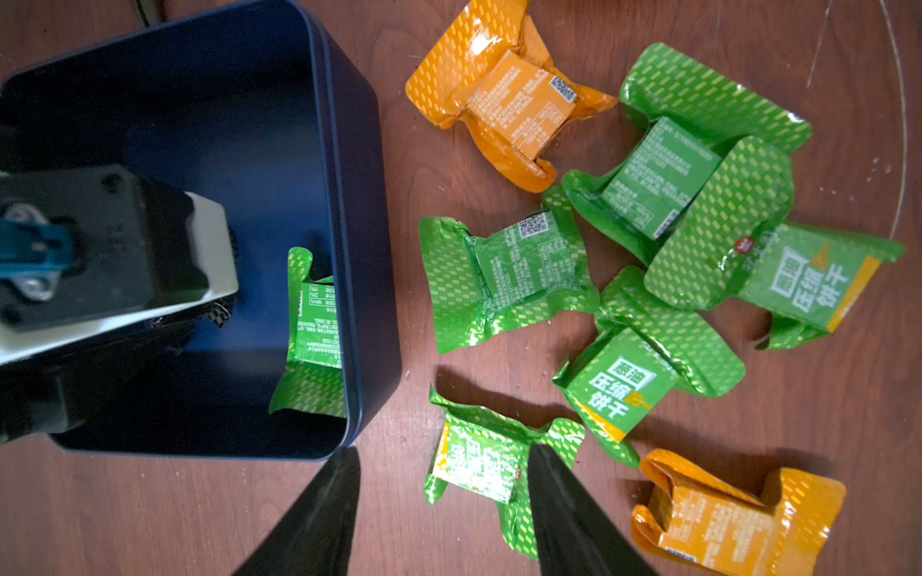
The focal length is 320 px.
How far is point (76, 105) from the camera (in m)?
0.18
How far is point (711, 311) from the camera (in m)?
0.15
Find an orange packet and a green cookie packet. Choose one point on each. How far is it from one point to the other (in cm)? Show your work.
Orange packet: at (491, 42), depth: about 15.4 cm
Green cookie packet: at (504, 281), depth: about 15.8 cm
Difference across the image: about 10.6 cm
Depth difference = 15.8 - 15.4 = 0.4 cm
Distance = sqrt(difference across the image^2 + depth difference^2) = sqrt(10.6^2 + 0.4^2) = 10.6 cm
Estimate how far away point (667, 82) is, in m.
0.14
